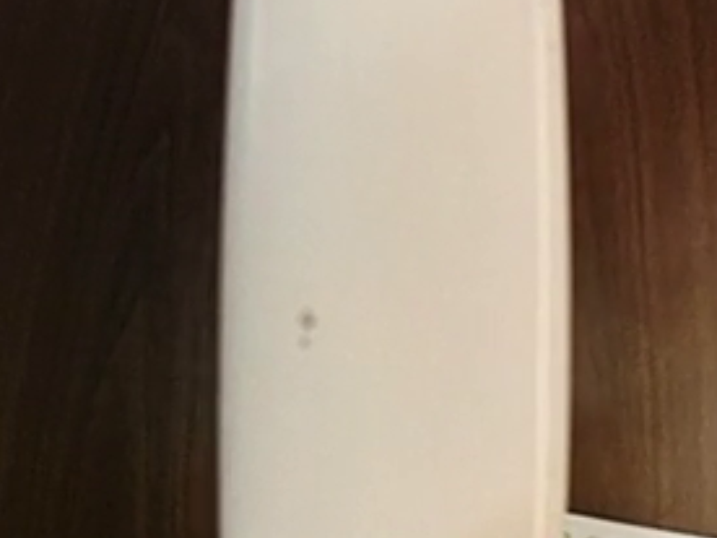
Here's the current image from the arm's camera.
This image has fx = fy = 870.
Prompt: whats closer to the camera the spot at 14,281 or the spot at 616,531
Response: spot at 616,531

Prompt: Range to the spot at 471,476 in cm?
Response: 6.6

Prompt: Check which of the spot at 437,287 and the spot at 11,523 is farther from the camera.
Response: spot at 11,523

Prompt: What's the depth to the spot at 637,526 in cm?
Response: 31.6

Prompt: Estimate the distance from the camera to the spot at 455,40. Report lengths in cm.
Response: 6.9

Prompt: Any idea how far the spot at 437,287 is from the spot at 637,526 in cm?
Response: 28.5

